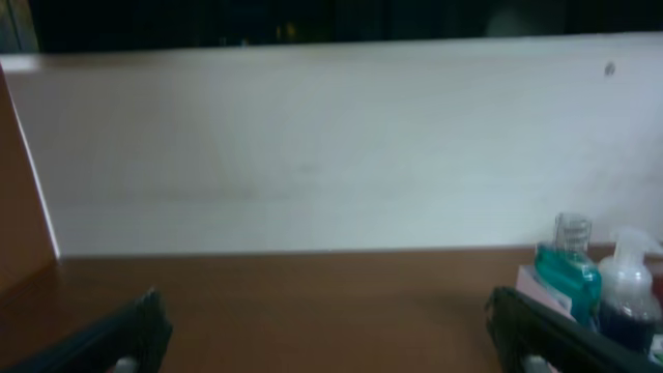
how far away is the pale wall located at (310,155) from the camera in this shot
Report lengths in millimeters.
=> Approximately 632 millimeters.
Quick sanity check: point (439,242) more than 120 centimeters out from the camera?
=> Nope.
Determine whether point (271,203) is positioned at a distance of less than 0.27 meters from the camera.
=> Nope.
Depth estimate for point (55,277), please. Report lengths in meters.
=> Approximately 0.613 meters.
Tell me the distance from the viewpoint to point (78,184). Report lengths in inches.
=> Approximately 25.6 inches.
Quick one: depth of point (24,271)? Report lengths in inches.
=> Approximately 24.2 inches.
